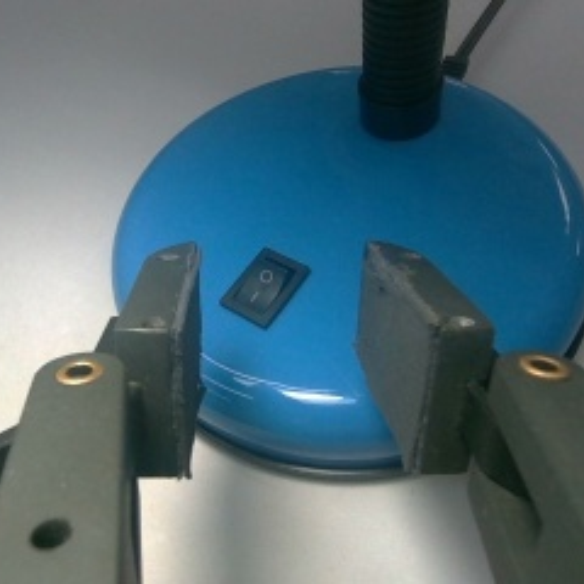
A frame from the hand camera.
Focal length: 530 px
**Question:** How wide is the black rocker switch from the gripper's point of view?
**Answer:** 19 mm

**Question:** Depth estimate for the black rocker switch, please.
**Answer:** 137 mm

